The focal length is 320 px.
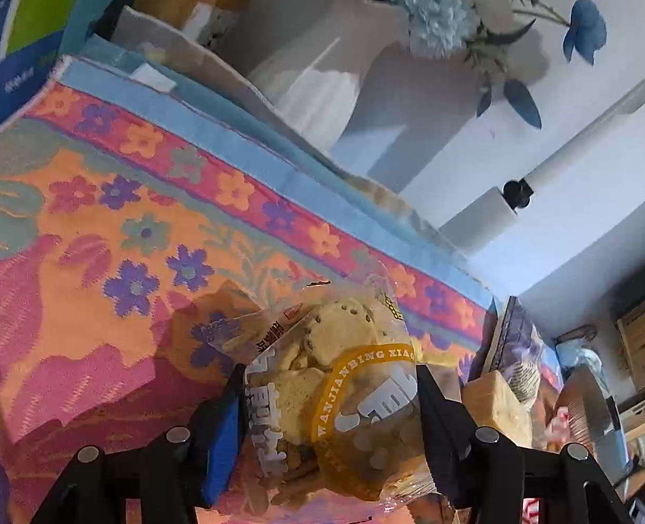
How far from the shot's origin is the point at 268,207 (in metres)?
0.221

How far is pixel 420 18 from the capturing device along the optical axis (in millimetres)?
152

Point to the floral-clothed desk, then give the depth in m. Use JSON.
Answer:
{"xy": [63, 259], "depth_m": 0.113}

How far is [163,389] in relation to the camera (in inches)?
4.47

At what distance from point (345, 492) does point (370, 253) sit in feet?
0.657

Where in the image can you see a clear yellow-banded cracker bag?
(340,390)

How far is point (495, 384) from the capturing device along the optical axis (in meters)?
0.210

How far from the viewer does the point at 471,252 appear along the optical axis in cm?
34.0

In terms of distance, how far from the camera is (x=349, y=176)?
0.846ft

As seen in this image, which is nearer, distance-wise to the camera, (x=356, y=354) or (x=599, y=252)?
(x=356, y=354)

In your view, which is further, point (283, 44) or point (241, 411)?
point (283, 44)

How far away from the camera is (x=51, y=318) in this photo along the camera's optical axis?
0.096m

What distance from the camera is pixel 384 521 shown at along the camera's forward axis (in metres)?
0.129

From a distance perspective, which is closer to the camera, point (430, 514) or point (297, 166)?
point (430, 514)

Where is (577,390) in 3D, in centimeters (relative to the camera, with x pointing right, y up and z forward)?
(30.3, -14.4, 27.0)

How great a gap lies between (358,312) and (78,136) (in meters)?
0.198

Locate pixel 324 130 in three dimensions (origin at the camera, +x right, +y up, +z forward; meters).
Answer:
(0.001, 0.102, 0.235)

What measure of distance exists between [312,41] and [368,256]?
175mm

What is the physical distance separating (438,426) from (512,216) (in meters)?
0.295
